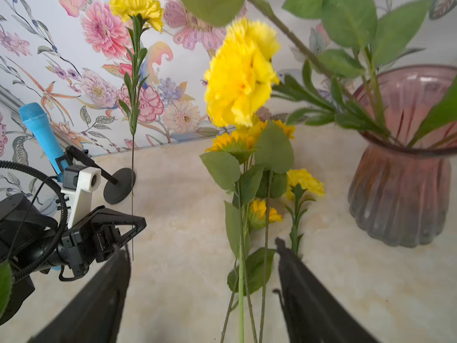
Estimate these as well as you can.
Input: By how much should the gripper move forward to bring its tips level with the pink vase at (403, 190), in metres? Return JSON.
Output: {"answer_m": 0.129}
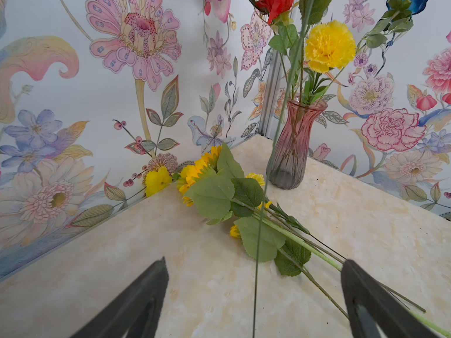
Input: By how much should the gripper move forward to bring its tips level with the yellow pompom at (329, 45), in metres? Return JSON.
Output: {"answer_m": 0.245}
